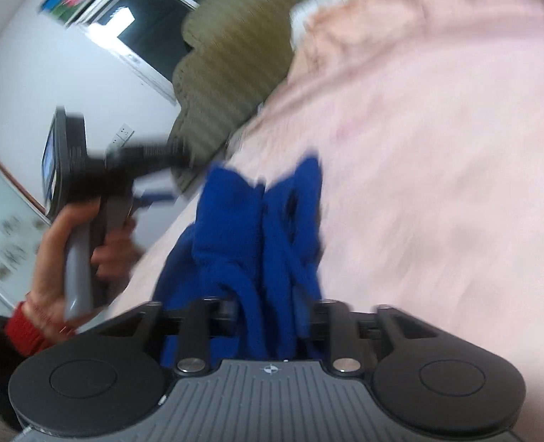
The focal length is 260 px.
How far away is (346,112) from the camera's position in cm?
27.1

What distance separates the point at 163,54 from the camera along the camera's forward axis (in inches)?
50.09

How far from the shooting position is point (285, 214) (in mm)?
186

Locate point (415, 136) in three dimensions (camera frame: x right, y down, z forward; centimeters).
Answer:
(9.7, -5.8, 15.4)

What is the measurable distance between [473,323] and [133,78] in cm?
172.1

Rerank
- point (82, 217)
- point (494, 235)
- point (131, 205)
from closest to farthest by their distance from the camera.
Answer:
point (494, 235), point (82, 217), point (131, 205)

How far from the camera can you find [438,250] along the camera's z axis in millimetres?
96

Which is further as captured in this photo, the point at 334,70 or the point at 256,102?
the point at 256,102

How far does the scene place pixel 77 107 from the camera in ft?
3.923

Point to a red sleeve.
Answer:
[26,333]

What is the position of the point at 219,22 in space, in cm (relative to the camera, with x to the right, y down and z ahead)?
(-29.7, -114.7, 119.1)

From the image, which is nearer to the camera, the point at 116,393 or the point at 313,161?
the point at 116,393

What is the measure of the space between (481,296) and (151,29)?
1846mm

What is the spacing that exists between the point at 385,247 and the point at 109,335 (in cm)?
12.2

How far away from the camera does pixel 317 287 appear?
0.450 ft

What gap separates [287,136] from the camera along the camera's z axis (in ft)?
1.251

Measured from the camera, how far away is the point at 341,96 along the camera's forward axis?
0.319 metres

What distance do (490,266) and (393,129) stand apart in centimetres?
13.9
